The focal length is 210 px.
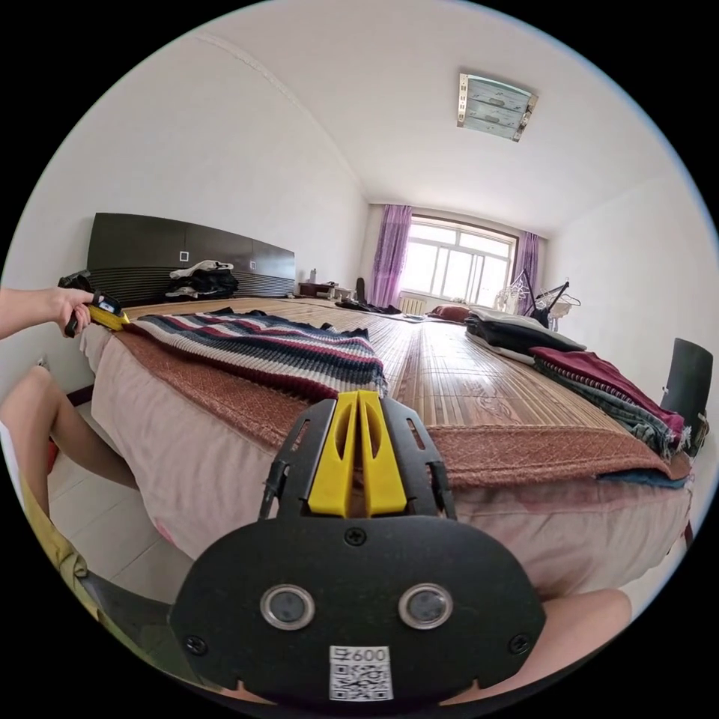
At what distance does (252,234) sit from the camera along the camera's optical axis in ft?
7.104

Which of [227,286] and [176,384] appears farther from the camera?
[227,286]

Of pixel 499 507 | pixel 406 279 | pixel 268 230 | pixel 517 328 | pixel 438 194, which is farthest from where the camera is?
pixel 406 279

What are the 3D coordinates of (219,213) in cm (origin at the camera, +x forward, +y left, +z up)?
(161.1, 148.9, 166.2)

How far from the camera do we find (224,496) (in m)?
0.152

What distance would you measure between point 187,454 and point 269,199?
3206 millimetres

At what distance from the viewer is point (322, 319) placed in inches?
39.61

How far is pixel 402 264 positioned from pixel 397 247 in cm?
47.8

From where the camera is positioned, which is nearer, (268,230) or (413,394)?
(413,394)

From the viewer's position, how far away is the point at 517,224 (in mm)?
3682

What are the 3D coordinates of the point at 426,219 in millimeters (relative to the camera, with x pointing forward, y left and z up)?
(4717, -1838, 4013)

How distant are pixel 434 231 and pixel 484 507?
638.4 centimetres

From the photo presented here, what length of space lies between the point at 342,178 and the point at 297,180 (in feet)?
5.178

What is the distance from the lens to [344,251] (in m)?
4.466

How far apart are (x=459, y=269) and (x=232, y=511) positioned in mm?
6231

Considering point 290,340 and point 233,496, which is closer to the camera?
point 233,496

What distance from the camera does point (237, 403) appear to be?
24.5cm

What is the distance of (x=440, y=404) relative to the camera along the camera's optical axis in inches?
11.05

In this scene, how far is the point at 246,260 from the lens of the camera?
215.4 centimetres

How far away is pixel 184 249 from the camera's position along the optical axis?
1381 millimetres

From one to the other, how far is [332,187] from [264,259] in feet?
7.780

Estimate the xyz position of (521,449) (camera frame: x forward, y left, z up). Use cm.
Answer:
(16.7, -16.4, -8.0)

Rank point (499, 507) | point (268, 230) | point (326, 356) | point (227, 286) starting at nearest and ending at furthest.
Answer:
1. point (499, 507)
2. point (326, 356)
3. point (227, 286)
4. point (268, 230)
